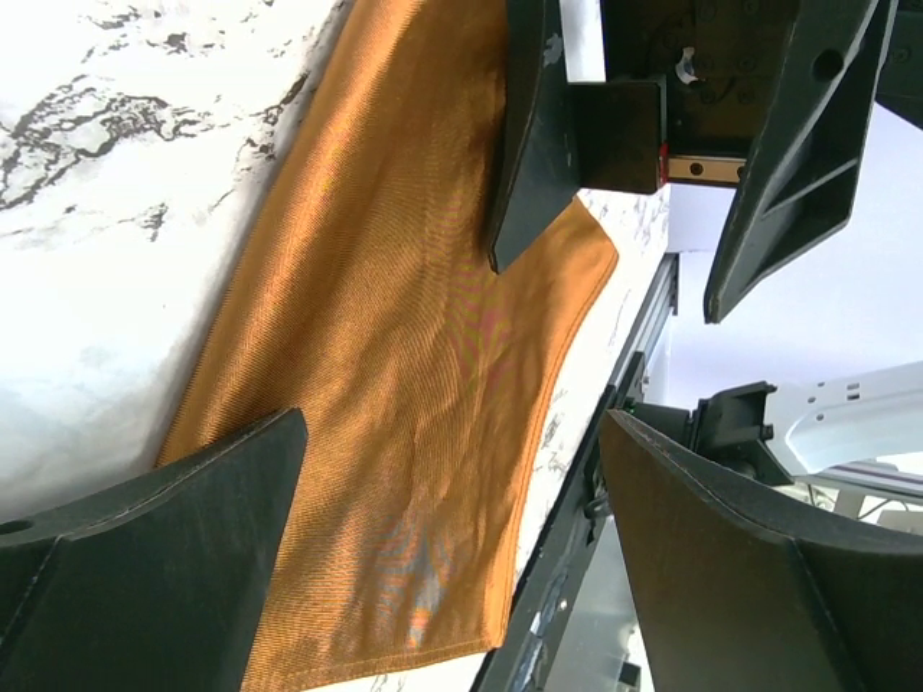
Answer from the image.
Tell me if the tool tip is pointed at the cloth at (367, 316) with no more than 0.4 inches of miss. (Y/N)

N

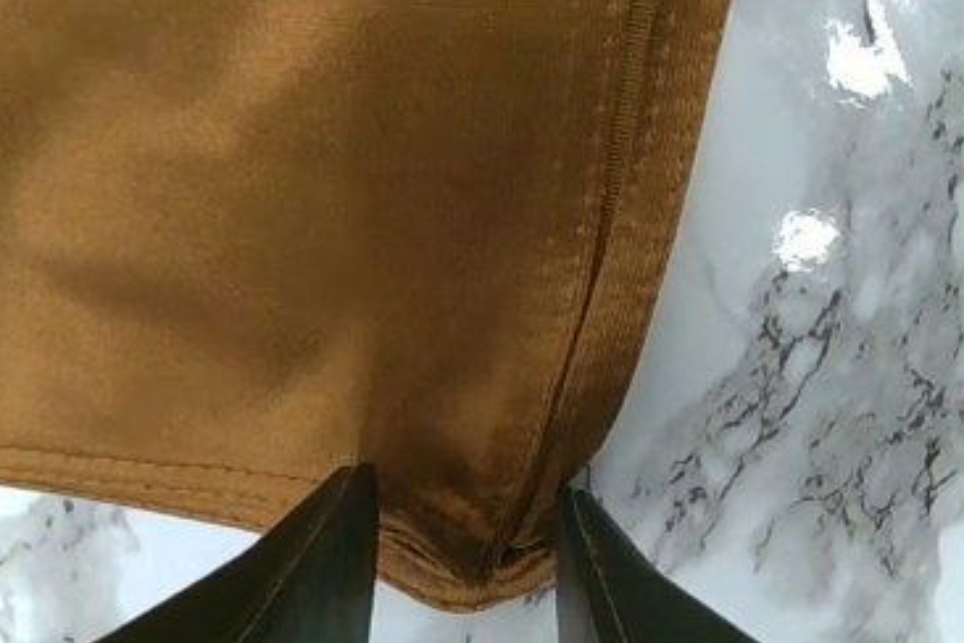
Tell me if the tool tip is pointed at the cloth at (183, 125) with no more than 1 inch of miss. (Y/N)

N

